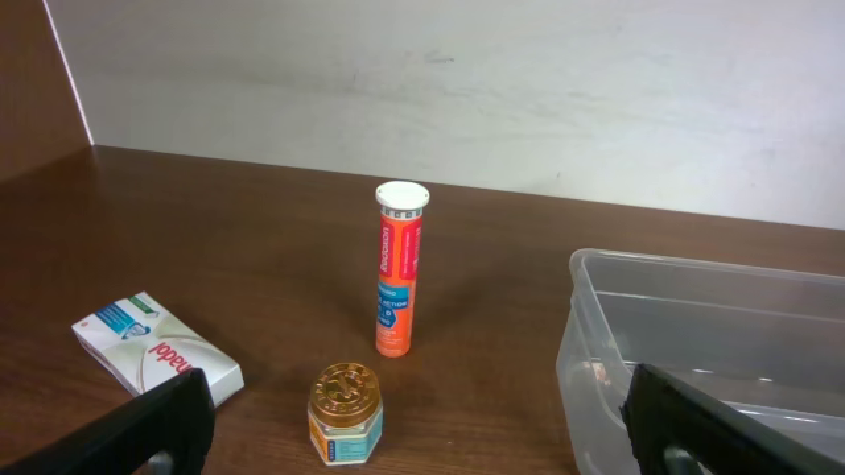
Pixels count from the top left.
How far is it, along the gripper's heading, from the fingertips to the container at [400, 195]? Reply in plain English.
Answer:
Close to 19.0 cm.
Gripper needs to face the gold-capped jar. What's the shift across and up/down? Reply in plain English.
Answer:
Correction is 4.3 cm left and 11.3 cm down.
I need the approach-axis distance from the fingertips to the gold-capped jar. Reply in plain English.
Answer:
10.1 cm along the approach axis.
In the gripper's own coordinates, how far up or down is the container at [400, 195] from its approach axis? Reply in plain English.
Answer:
Shift 2.5 cm down.
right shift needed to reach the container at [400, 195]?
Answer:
No.
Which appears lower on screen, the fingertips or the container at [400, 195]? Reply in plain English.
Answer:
The fingertips are lower in the 2D image.
